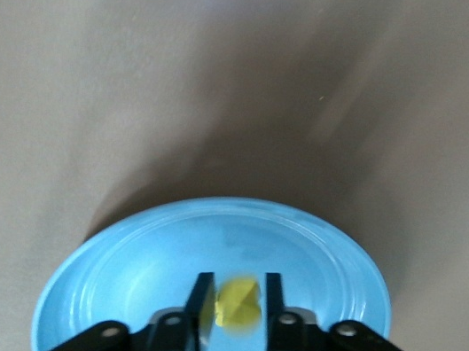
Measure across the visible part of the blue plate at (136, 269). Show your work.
Actual size: about 16.2 cm
Edge pixels: (49, 281), (372, 263)
Apparent size = sqrt((372 - 49)^2 + (281 - 263)^2) = 324 px
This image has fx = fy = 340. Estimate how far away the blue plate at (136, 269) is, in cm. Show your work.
Depth = focal length * actual size / apparent size = 340 * 16.2 / 324 = 17.0 cm
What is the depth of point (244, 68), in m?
0.157
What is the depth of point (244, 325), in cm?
19.5
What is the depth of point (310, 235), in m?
0.179
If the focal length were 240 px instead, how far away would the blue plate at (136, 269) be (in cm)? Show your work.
Depth = focal length * actual size / apparent size = 240 * 16.2 / 324 = 12.0 cm
